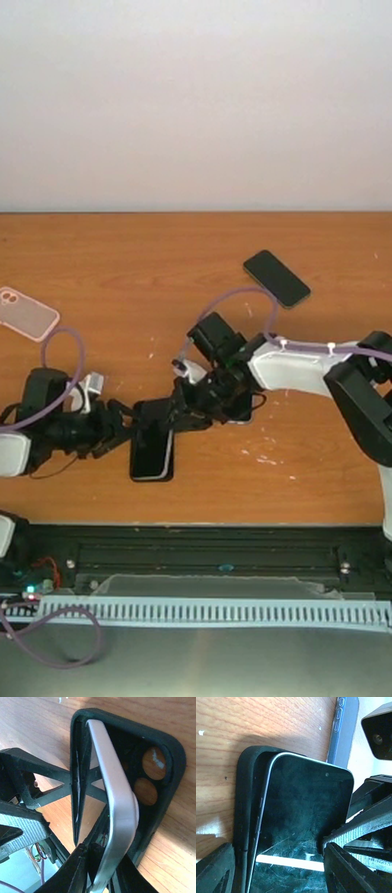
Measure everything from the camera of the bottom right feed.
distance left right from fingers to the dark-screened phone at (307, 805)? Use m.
Right by 0.020 metres.

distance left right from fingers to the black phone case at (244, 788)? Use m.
Left by 0.019 metres.

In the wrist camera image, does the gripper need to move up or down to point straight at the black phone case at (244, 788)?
Up.

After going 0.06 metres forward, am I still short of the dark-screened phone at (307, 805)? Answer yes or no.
No.

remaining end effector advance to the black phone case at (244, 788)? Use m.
0.010 metres.

